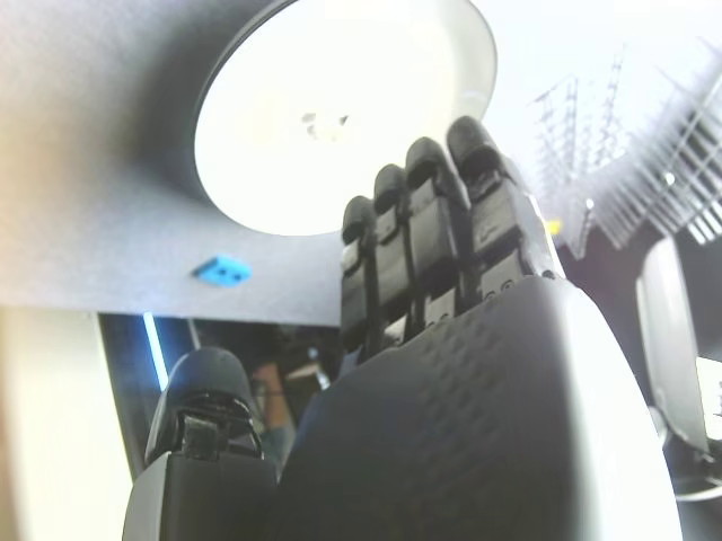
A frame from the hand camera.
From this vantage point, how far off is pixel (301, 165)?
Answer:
26.3 cm
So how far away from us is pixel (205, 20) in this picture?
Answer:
15.9 cm
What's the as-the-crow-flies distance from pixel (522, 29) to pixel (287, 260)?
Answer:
27.2 cm
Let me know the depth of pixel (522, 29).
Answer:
25.0 cm
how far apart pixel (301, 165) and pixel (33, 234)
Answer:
16.4 cm
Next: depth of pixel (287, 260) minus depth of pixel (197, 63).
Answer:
20.0 cm
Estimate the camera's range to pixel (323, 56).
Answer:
20.0 cm
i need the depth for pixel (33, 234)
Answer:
21.1 cm
